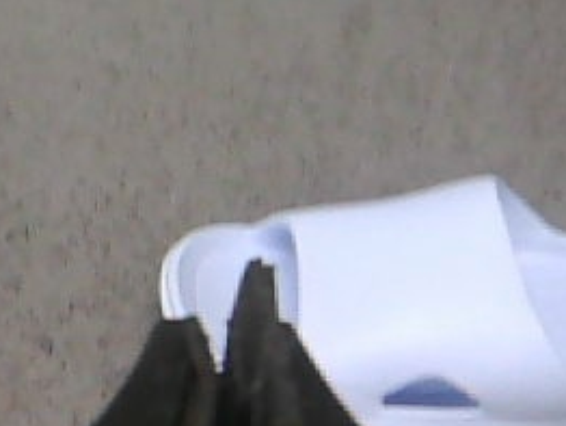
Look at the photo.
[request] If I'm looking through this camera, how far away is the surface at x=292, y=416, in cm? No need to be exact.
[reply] Roughly 10 centimetres from the viewpoint.
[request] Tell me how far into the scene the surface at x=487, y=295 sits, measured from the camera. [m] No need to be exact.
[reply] About 0.35 metres.
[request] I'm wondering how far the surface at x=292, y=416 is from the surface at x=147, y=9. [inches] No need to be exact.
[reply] They're about 19 inches apart.
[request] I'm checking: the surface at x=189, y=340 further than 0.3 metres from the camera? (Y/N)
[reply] N.
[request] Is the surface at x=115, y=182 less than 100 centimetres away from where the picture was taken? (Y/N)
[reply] Y.
